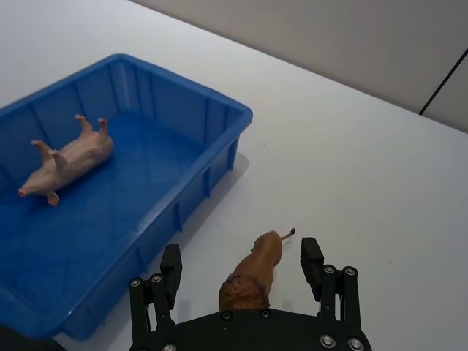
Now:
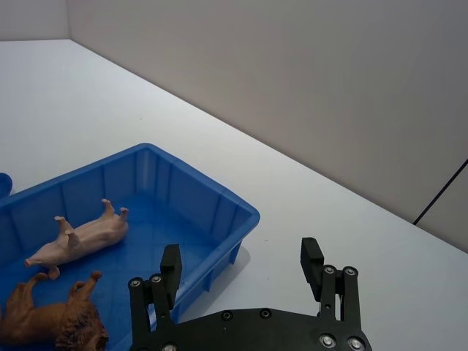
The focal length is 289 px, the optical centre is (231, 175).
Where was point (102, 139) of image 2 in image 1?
[73, 63]
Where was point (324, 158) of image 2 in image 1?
[320, 55]
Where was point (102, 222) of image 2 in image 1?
[84, 140]
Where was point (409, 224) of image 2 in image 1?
[415, 114]
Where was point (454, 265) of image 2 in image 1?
[459, 148]
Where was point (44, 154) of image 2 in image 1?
[13, 86]
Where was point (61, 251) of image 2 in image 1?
[52, 175]
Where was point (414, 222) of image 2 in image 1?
[420, 112]
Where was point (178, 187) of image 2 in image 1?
[163, 98]
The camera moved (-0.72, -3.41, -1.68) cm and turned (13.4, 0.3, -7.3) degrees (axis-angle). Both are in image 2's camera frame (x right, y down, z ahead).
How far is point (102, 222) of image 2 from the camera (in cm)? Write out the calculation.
In image 1: (84, 140)
Lens distortion: small
Without the rotation = (84, 140) rotated by (-13.4, -0.3, 7.3) degrees = (85, 189)
Parallax in y = 189 - 222 = -33 px
Pixels from centre = 189 - 175 = 14 px
Depth = (focal length · move down - pixels from centre · move ahead) / parallax = (289 · (-3.41) - 14 · (-1.68)) / (-33) = (-985.49 - (-23.52)) / (-33) = -961.97 / (-33) = 29.2 cm
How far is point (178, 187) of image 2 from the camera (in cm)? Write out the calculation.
In image 1: (163, 98)
Lens distortion: small
Without the rotation = (163, 98) rotated by (-13.4, -0.3, 7.3) degrees = (170, 159)
Parallax in y = 159 - 187 = -28 px
Pixels from centre = 159 - 175 = -16 px
Depth = (focal length · move down - pixels from centre · move ahead) / parallax = (289 · (-3.41) - (-16) · (-1.68)) / (-28) = (-985.49 - 26.88) / (-28) = -1012.37 / (-28) = 36.2 cm
